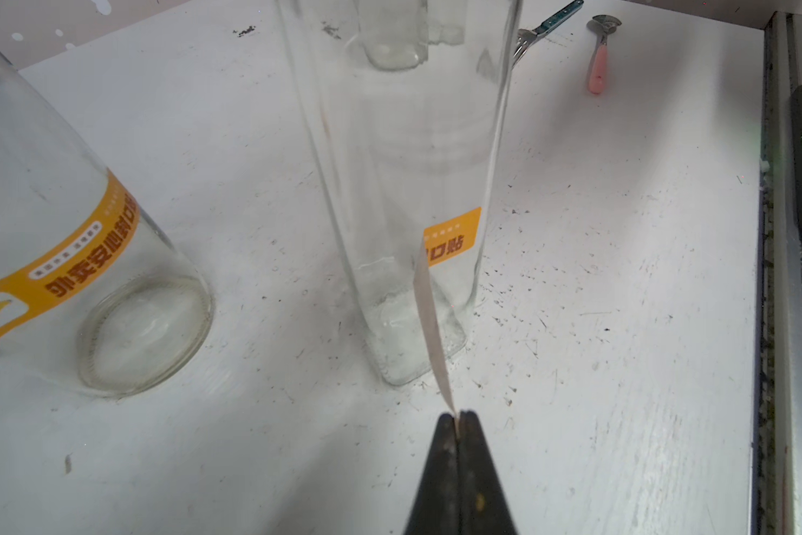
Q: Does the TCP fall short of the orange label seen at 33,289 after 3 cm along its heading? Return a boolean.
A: True
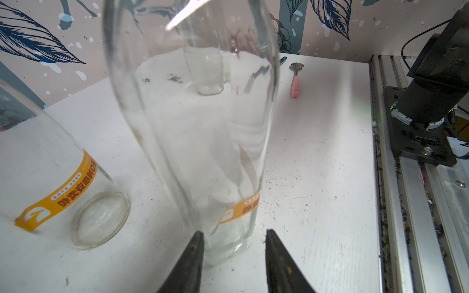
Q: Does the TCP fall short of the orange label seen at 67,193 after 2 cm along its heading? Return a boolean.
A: True
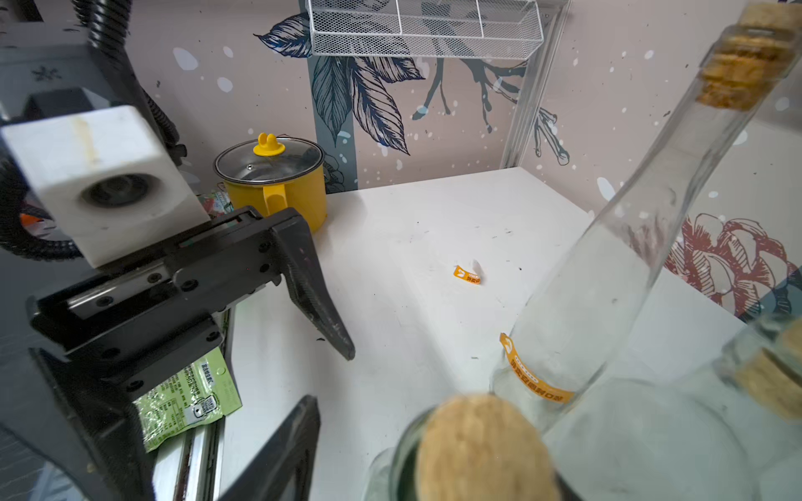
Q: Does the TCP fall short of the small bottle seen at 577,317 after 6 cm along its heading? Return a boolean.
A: True
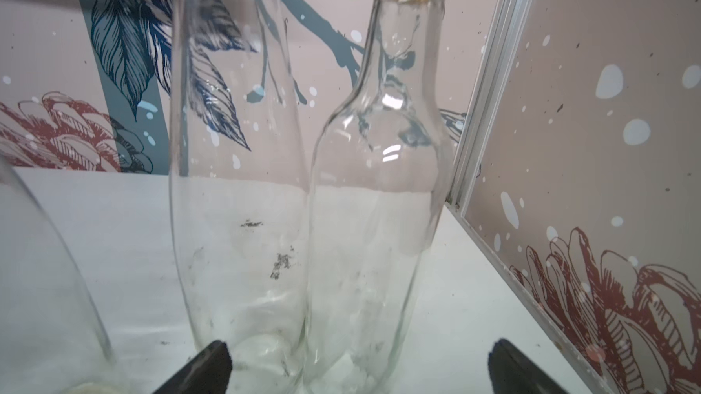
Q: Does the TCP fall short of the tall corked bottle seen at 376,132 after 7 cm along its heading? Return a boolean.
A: False
